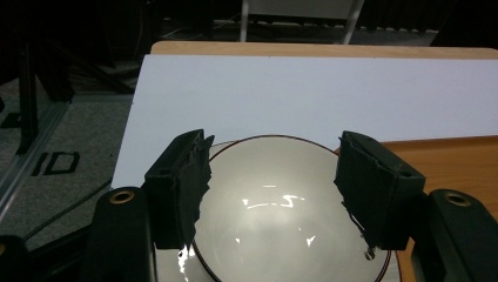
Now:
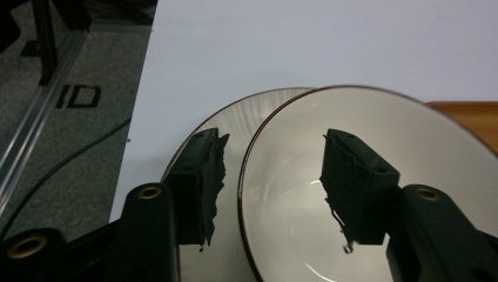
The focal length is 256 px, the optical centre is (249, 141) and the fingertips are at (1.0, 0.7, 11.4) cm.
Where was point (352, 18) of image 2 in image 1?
[298, 84]
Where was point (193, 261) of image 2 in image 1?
[166, 275]
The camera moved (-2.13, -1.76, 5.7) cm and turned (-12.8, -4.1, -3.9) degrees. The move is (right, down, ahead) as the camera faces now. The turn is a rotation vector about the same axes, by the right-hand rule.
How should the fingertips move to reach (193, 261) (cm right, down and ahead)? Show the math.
In image 1: (166, 275)
Lens distortion: small
Corrected for the turn = (166, 275) rotated by (12.8, 4.1, 3.9) degrees = (186, 202)
Parallax in y = 202 - 261 = -59 px
Pixels from centre = 202 - 141 = 61 px
Depth = (focal length × move down - pixels from centre × move ahead) / parallax = (256 × (-1.76) - 61 × 5.7) / (-59) = (-450.56 - 347.7) / (-59) = -798.26 / (-59) = 13.5 cm
Right of the camera = (x - centre x) × depth / focal length = (193 - 249) × 13.5 / 256 = -3.0 cm
Down from the camera = (y - centre y) × depth / focal length = (261 - 141) × 13.5 / 256 = 6.3 cm
From the fingertips = (right, down, depth) - fingertips = (-3.0, 6.3, 13.5) - (1.0, 0.7, 11.4) = (-4.0, 5.6, 2.1) cm
Would the fingertips close on that exact spot? no
